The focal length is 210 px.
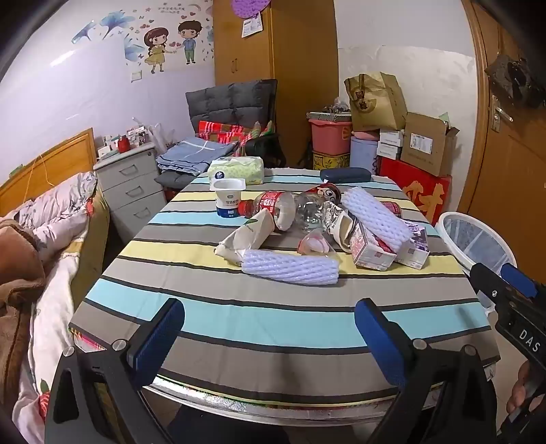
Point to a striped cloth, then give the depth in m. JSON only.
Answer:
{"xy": [273, 321], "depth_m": 0.205}

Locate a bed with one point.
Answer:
(51, 246)

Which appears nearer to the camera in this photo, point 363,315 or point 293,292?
point 363,315

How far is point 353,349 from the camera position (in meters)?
0.169

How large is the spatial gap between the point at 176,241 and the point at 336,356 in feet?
0.946

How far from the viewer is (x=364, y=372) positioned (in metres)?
0.147

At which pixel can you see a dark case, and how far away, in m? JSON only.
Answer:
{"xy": [344, 175], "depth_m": 0.497}

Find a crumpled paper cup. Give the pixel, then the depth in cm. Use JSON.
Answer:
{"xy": [246, 235], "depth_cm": 26.5}

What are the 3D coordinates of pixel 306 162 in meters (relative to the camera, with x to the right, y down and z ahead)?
(0.227, -0.490, 1.261)

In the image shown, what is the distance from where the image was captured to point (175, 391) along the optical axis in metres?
0.138

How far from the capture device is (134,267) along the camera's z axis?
272 mm

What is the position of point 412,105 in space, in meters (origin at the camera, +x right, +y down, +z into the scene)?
(0.770, -0.730, 0.769)

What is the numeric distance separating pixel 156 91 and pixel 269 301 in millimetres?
1716

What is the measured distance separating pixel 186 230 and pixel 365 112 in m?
1.012

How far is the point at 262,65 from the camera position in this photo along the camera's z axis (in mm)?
847

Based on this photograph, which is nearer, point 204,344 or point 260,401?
point 260,401

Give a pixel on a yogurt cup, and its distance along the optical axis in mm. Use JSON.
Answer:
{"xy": [229, 198], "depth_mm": 354}

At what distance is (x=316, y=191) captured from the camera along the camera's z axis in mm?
347

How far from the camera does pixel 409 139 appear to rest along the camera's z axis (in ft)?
2.528

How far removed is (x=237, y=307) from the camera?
0.720 feet

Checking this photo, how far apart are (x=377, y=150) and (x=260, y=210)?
3.120 ft

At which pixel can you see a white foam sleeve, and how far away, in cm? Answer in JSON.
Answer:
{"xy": [289, 266], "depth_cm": 23.7}

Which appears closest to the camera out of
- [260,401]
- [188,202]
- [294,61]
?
[260,401]
